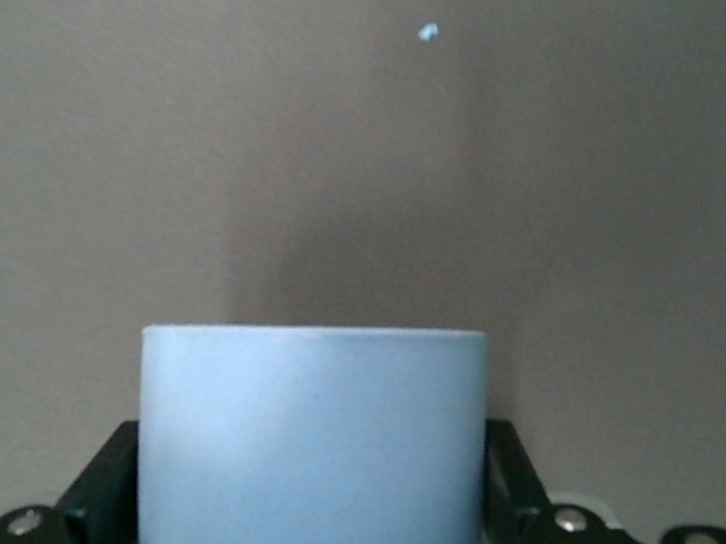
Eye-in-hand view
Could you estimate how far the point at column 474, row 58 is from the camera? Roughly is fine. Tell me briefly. It's about 0.23 metres away.
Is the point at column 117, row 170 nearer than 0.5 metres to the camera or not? Yes.
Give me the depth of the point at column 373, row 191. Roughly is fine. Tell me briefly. Estimated at 0.22 metres.
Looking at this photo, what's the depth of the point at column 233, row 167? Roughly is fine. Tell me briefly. The depth is 0.22 metres.
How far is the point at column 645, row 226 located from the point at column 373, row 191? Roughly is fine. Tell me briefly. The distance is about 0.09 metres.
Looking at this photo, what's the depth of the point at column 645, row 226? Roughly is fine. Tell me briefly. Its depth is about 0.22 metres.
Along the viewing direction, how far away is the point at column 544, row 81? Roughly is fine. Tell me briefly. Depth: 0.23 metres.
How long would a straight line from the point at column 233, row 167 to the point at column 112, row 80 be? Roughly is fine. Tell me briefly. Around 0.05 metres, point to point.
